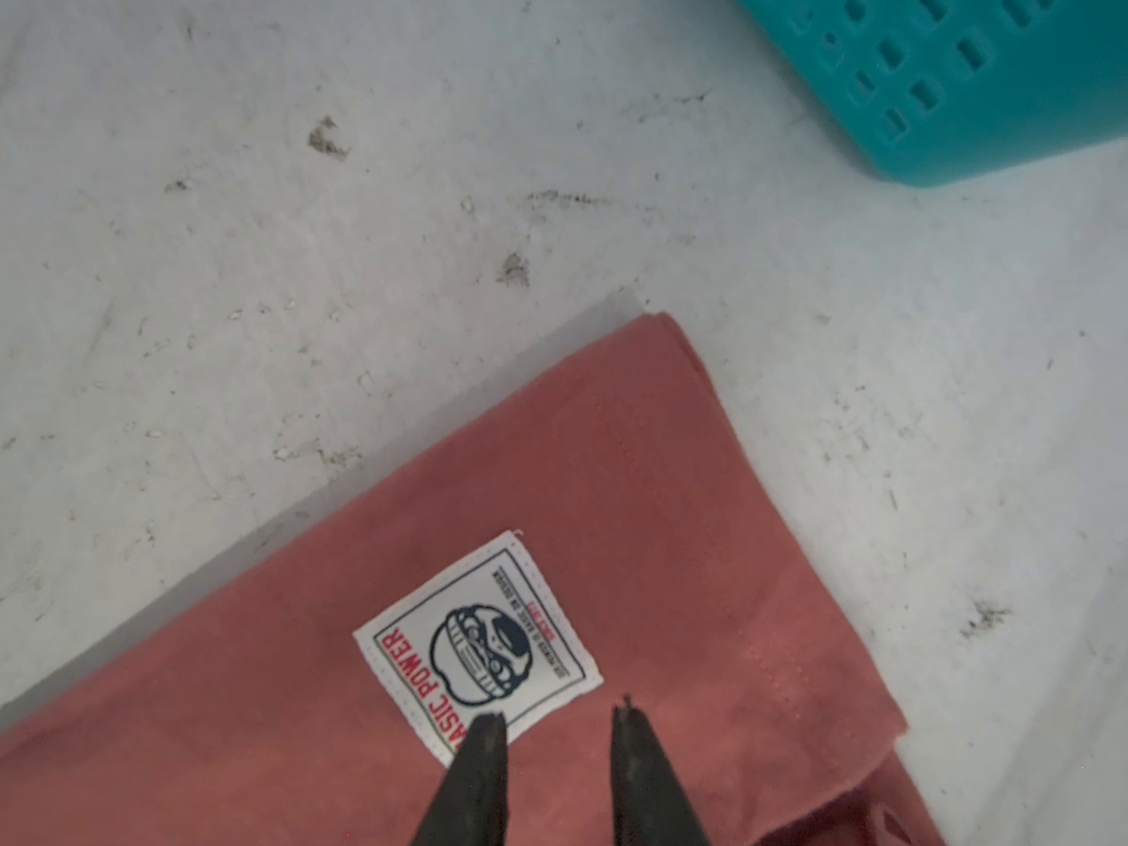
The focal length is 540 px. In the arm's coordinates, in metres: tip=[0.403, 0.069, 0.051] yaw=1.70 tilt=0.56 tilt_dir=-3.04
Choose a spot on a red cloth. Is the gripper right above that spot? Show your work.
Red cloth: at (220, 784)
Going straight down, the gripper lands at: (554, 677)
Error right in the picture ≈ -0.078 m
Error up in the picture ≈ -0.022 m
Picture right, in the arm's axes = (cos(yaw), sin(yaw)) = (cos(1.70), sin(1.70)) = (-0.129, 0.992)
Picture up, in the arm's axes = (-sin(yaw), cos(yaw)) = (-0.992, -0.129)
Move = error right × picture right + error up × picture up = -0.078 × (-0.129, 0.992) + (-0.022) × (-0.992, -0.129) = (0.032, -0.075) m
Goal = tip + move = (0.403, 0.069) + (0.032, -0.075) = (0.435, -0.006) m
Distance to move = √(0.032² + (-0.075)²) = 0.082 m
Lined up (within 0.02 m)? 0.082 ≥ 0.02, so no
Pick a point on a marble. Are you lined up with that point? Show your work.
Marble: at (208, 220)
Going straight down, the gripper lands at: (554, 677)
Error right in the picture ≈ -0.087 m
Error up in the picture ≈ 0.103 m
Picture right, in the arm's axes = (cos(yaw), sin(yaw)) = (cos(1.70), sin(1.70)) = (-0.129, 0.992)
Picture up, in the arm's axes = (-sin(yaw), cos(yaw)) = (-0.992, -0.129)
Move = error right × picture right + error up × picture up = -0.087 × (-0.129, 0.992) + 0.103 × (-0.992, -0.129) = (-0.091, -0.100) m
Goal = tip + move = (0.403, 0.069) + (-0.091, -0.100) = (0.312, -0.031) m
Distance to move = √((-0.091)² + (-0.100)²) = 0.135 m
Lined up (within 0.02 m)? 0.135 ≥ 0.02, so no
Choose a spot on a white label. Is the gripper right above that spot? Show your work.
White label: at (476, 648)
Going straight down, the gripper lands at: (554, 677)
Error right in the picture ≈ -0.019 m
Error up in the picture ≈ 0.007 m
Picture right, in the arm's axes = (cos(yaw), sin(yaw)) = (cos(1.70), sin(1.70)) = (-0.129, 0.992)
Picture up, in the arm's axes = (-sin(yaw), cos(yaw)) = (-0.992, -0.129)
Move = error right × picture right + error up × picture up = -0.019 × (-0.129, 0.992) + 0.007 × (-0.992, -0.129) = (-0.004, -0.020) m
Goal = tip + move = (0.403, 0.069) + (-0.004, -0.020) = (0.399, 0.049) m
Distance to move = √((-0.004)² + (-0.020)²) = 0.02040 m
Lined up (within 0.02 m)? 0.02040 ≥ 0.02, so no
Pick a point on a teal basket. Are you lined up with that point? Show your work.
Teal basket: at (973, 70)
Going straight down, the gripper lands at: (554, 677)
Error right in the picture ≈ 0.075 m
Error up in the picture ≈ 0.115 m
Picture right, in the arm's axes = (cos(yaw), sin(yaw)) = (cos(1.70), sin(1.70)) = (-0.129, 0.992)
Picture up, in the arm's axes = (-sin(yaw), cos(yaw)) = (-0.992, -0.129)
Move = error right × picture right + error up × picture up = 0.075 × (-0.129, 0.992) + 0.115 × (-0.992, -0.129) = (-0.124, 0.060) m
Goal = tip + move = (0.403, 0.069) + (-0.124, 0.060) = (0.279, 0.129) m
Distance to move = √((-0.124)² + 0.060²) = 0.138 m
Lined up (within 0.02 m)? 0.138 ≥ 0.02, so no
